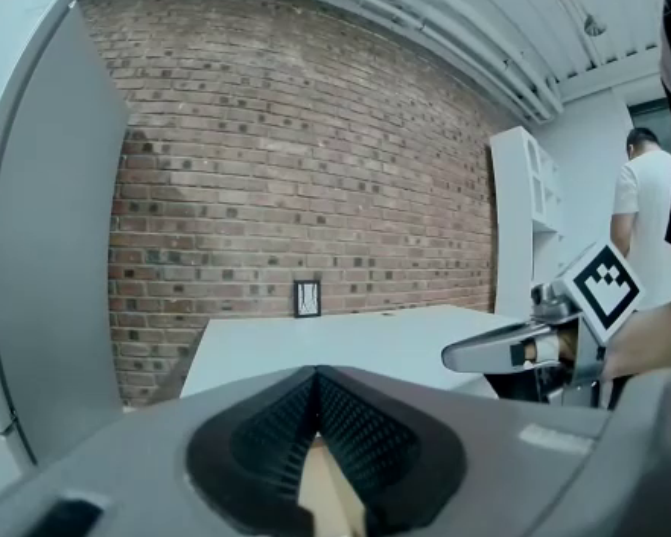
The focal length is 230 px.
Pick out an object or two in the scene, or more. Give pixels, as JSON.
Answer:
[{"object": "drawer", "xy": [327, 495]}]

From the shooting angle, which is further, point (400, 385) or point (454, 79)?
point (454, 79)

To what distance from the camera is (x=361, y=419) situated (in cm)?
7.7

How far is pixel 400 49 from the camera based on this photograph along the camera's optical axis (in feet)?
3.739

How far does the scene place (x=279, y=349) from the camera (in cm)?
59.4

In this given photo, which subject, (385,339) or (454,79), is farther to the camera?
(454,79)

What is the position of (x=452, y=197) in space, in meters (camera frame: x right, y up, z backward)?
(0.732, 0.433, -1.321)

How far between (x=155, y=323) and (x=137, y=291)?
0.449ft

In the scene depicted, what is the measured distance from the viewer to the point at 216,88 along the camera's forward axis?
717 mm

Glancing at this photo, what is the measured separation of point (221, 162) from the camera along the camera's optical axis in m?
0.761

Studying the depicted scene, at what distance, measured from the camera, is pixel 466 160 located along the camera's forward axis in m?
1.393

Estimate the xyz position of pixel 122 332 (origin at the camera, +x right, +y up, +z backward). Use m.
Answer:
(-0.780, -0.253, -0.635)

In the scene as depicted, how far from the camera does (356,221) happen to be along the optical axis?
3.381ft

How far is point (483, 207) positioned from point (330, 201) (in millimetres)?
1198

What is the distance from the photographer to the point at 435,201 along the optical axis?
1.255 m

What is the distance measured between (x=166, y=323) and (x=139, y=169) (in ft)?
1.939

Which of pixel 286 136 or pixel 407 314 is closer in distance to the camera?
pixel 286 136

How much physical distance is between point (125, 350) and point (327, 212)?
995mm
